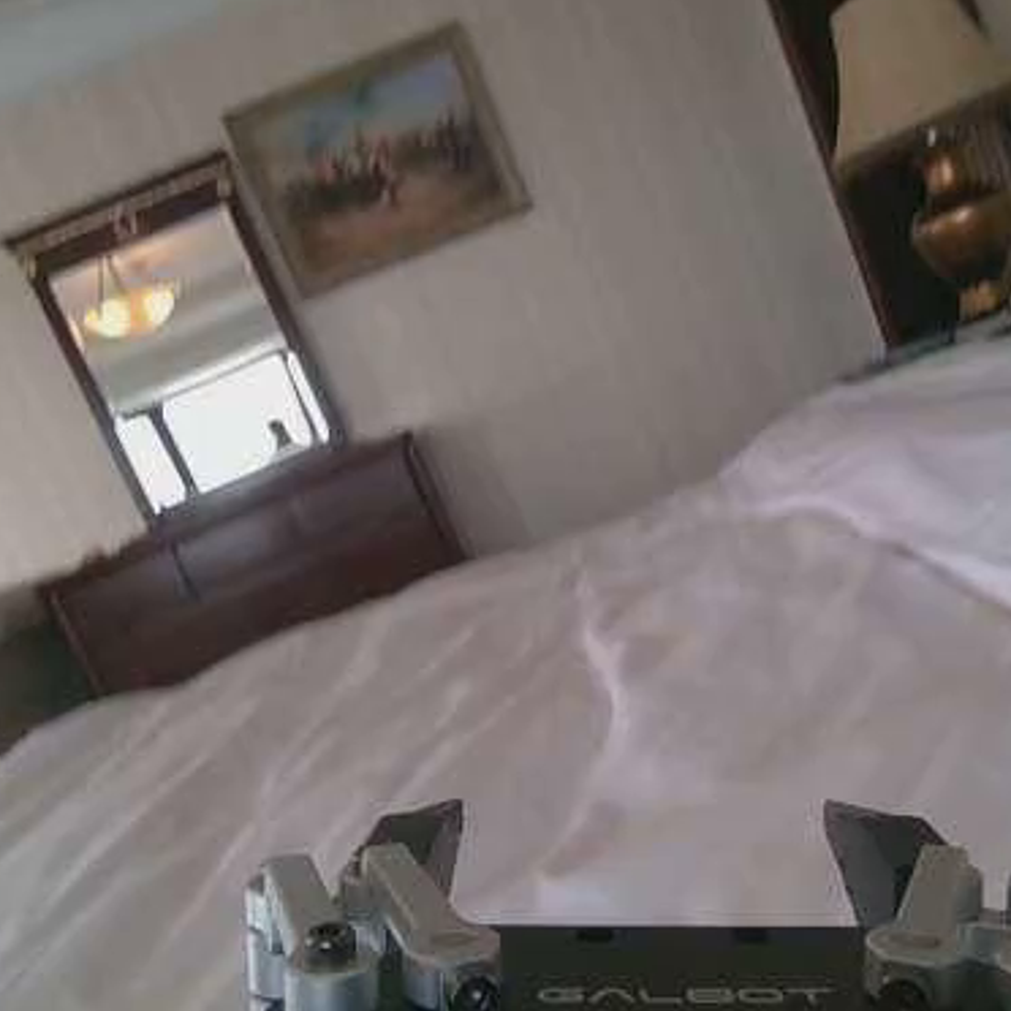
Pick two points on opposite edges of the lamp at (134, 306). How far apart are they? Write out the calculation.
True size ≈ 22.2 cm
Edge pixels: (100, 296), (170, 317)
Size in pixels = √((170 − 100)² + (317 − 296)²) = 73 px
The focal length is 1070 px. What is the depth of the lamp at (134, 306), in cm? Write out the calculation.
Depth = focal length × true size / size in pixels = 1070 × 22.2 / 73 = 325.4 cm
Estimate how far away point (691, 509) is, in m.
1.440
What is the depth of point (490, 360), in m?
3.487
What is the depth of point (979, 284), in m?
2.321
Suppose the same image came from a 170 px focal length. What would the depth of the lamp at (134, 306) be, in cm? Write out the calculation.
Depth = focal length × true size / size in pixels = 170 × 22.2 / 73 = 51.7 cm
